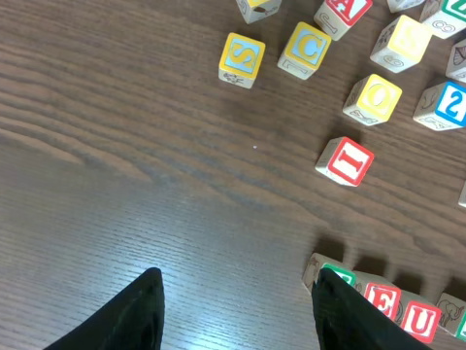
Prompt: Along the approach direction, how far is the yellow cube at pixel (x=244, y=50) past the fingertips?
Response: Roughly 18.9 cm.

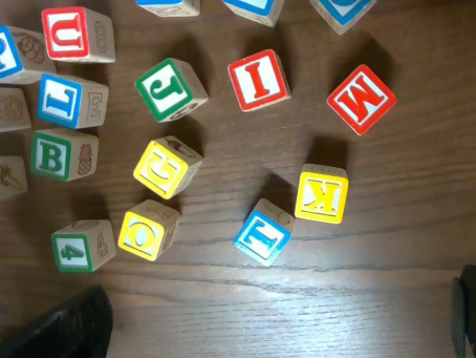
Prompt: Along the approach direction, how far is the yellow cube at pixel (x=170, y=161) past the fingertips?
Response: Roughly 13.5 cm.

